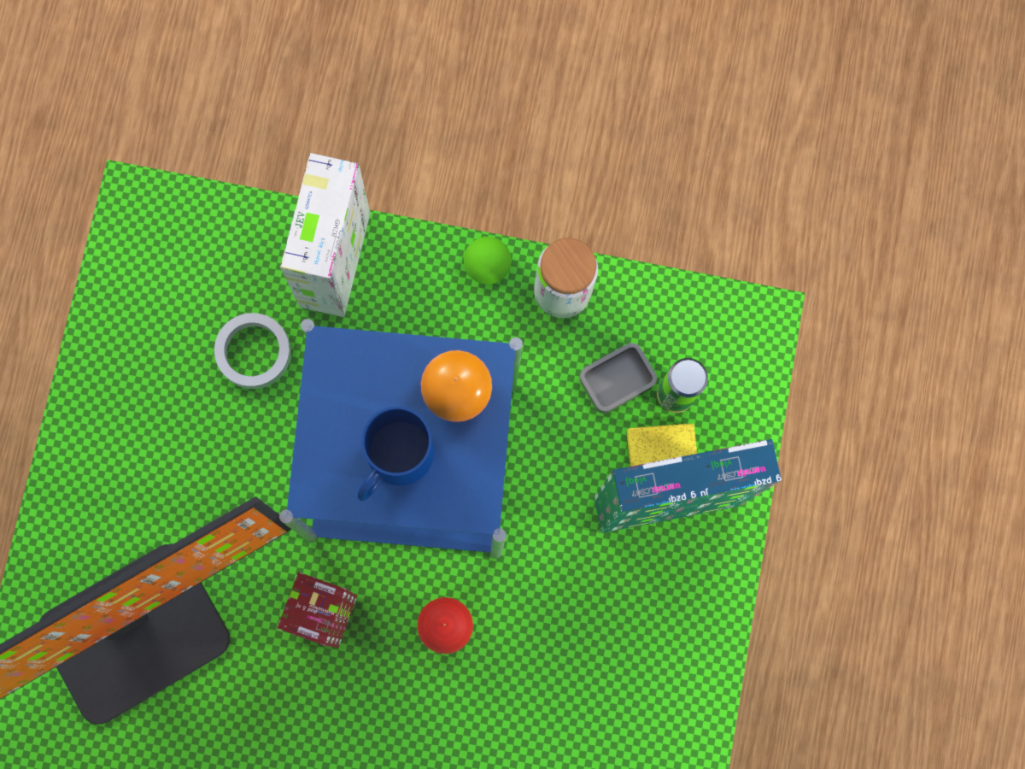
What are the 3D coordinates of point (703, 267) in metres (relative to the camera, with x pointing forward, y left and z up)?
(2.973, -0.366, 0.225)

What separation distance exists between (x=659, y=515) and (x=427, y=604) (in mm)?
332

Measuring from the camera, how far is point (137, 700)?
6.784ft

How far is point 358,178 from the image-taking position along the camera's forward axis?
2012 millimetres

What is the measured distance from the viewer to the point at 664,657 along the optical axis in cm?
210.5

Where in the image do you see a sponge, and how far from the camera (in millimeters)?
(660, 443), 2131 millimeters

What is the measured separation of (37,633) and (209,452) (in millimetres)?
525

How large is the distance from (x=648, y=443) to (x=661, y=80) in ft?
3.733

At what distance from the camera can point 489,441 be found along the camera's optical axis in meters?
1.857

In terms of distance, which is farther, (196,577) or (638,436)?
(638,436)

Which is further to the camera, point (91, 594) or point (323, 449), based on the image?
point (323, 449)

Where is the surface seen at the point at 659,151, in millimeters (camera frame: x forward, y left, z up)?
(3013, -286, 452)

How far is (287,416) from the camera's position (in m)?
2.151

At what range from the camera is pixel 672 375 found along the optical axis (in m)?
2.038

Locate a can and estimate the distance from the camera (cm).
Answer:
(682,384), 203.6 cm

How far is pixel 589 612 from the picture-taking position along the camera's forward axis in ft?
6.932

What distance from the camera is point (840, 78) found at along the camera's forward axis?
3.049m

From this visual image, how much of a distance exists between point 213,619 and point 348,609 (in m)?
0.190

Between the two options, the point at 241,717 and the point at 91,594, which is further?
the point at 241,717
